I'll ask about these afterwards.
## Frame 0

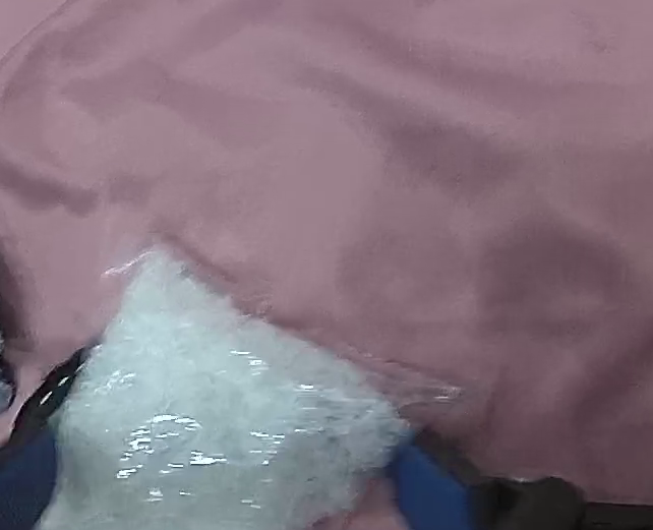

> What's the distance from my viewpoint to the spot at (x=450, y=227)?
About 0.141 meters
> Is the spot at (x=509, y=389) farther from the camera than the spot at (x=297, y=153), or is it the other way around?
The spot at (x=297, y=153)
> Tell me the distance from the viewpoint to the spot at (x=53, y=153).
About 0.187 meters
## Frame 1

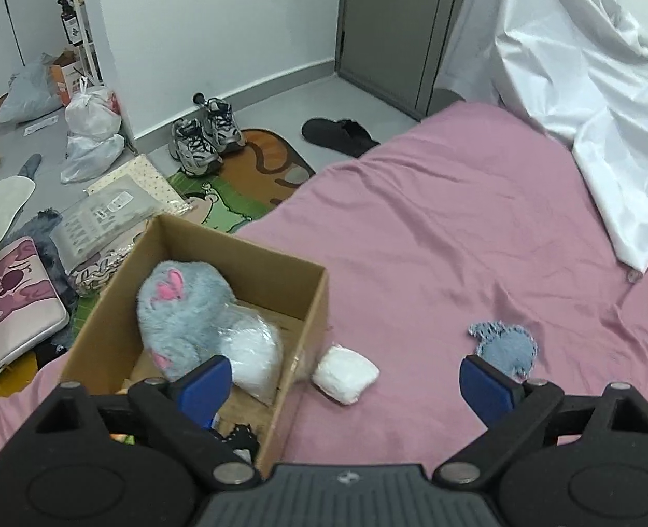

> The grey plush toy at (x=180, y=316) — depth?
About 0.268 meters
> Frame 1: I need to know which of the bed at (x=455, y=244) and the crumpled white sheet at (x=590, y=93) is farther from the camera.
The crumpled white sheet
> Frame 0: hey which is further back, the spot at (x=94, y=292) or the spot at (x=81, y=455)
The spot at (x=94, y=292)
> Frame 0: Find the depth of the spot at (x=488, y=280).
About 0.137 meters
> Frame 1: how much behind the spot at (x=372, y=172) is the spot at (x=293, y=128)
About 0.815 meters
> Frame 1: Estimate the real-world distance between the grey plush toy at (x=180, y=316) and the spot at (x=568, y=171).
About 0.540 meters
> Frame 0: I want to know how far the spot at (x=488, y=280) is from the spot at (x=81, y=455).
About 0.083 meters
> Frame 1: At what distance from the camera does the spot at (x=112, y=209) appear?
About 0.933 meters
